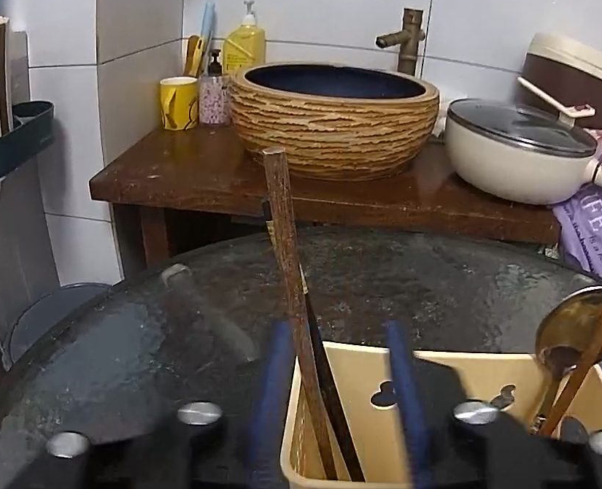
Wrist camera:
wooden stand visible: True
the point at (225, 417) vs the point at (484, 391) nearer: The point at (225, 417)
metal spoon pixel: (581, 327)
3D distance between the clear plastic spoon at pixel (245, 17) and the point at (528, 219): No clear plastic spoon in view
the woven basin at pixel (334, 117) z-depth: 63.6 centimetres
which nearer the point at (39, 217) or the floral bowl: No floral bowl in this image
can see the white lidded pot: True
